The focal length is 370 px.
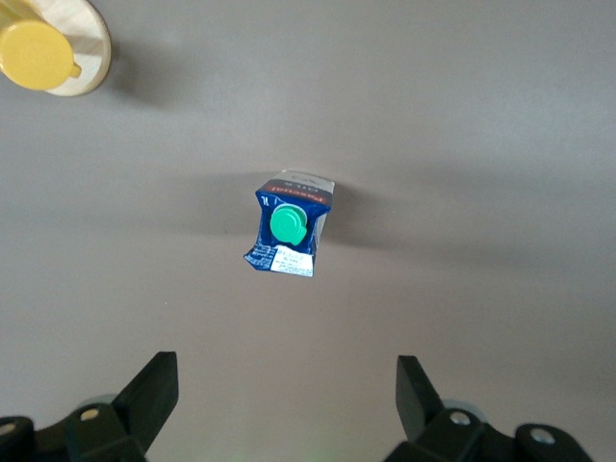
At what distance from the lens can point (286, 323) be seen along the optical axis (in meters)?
0.58

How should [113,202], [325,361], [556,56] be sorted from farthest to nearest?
[325,361], [113,202], [556,56]

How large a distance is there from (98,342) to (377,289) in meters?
0.46

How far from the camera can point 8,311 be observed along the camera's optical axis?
59.7 cm

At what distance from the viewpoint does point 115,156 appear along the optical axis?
52.5cm

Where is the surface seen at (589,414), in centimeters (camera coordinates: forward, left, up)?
(58.7, -44.1, -28.4)

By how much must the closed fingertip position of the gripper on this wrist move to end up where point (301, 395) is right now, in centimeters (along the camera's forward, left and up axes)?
(44.3, 0.5, -19.9)

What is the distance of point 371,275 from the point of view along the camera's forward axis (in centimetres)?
54.9

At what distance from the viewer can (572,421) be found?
59.1 centimetres

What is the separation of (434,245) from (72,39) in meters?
0.55

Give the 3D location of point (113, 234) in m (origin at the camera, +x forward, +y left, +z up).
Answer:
(0.555, 0.296, 0.001)

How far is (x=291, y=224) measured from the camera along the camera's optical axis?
32.5 centimetres

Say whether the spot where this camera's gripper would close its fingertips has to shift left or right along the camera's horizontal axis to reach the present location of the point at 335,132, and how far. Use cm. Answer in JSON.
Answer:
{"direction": "right", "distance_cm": 4.3}

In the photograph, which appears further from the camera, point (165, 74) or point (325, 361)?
point (325, 361)

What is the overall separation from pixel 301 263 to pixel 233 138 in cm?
25.5

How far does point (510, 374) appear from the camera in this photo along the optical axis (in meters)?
0.58

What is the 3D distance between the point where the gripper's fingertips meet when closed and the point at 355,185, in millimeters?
383

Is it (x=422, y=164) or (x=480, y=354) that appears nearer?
(x=422, y=164)

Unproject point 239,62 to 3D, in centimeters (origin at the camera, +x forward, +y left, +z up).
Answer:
(48.5, 9.4, 22.6)

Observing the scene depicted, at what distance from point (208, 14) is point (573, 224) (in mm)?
564

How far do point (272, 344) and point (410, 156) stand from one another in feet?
1.15

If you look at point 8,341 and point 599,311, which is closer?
point 599,311

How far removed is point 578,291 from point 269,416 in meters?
0.52

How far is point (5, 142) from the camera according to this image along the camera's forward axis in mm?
528

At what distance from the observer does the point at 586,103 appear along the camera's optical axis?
0.47 m

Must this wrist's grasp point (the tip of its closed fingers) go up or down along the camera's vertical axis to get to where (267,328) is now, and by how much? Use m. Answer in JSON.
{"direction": "down", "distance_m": 0.083}

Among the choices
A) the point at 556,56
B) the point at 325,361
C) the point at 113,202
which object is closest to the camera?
the point at 556,56
